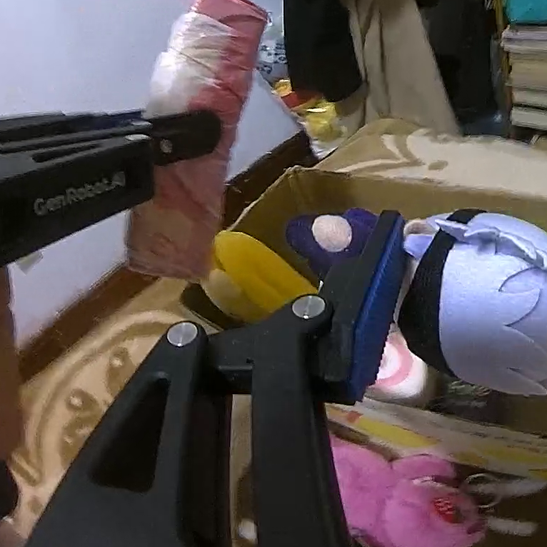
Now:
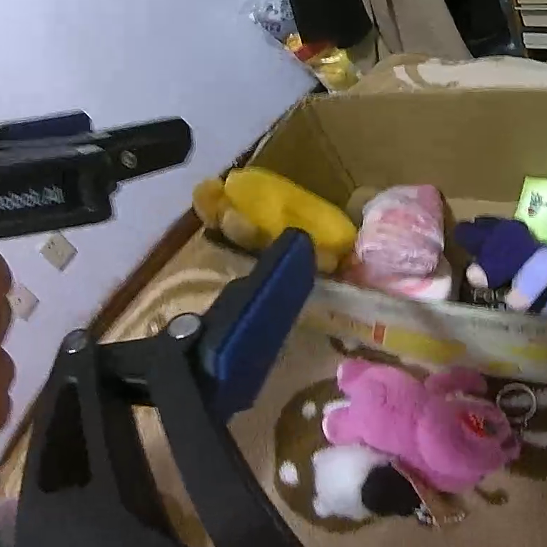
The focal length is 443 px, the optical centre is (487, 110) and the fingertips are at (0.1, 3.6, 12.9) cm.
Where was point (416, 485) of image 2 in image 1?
out of view
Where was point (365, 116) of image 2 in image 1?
[354, 194]
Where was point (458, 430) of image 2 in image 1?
[425, 513]
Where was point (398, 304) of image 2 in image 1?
[375, 400]
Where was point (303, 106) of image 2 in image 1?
[290, 177]
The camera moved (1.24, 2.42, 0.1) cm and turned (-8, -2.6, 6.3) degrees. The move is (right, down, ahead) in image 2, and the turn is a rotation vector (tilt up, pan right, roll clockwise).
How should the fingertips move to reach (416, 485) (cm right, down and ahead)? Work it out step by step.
Same point in image 1: out of view, so can't triangulate
Depth by eye ≈ 17.1 cm
Right of the camera ≈ -3.8 cm
Down from the camera ≈ 20.1 cm
Offset = (right, down, depth) - fingertips = (-3.8, 20.1, 17.1) - (0.1, 3.6, 12.9) = (-3.9, 16.5, 4.2) cm
Between the fingers? no
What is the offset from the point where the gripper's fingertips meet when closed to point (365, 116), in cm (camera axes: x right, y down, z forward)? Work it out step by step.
Same point in image 1: (354, 194)
Lens distortion: too large to triangulate
Depth by eye ≈ 31.5 cm
Right of the camera ≈ -8.9 cm
Down from the camera ≈ 0.4 cm
Offset = (right, down, depth) - fingertips = (-8.9, 0.4, 31.5) - (0.1, 3.6, 12.9) = (-9.0, -3.2, 18.6) cm
Between the fingers? no
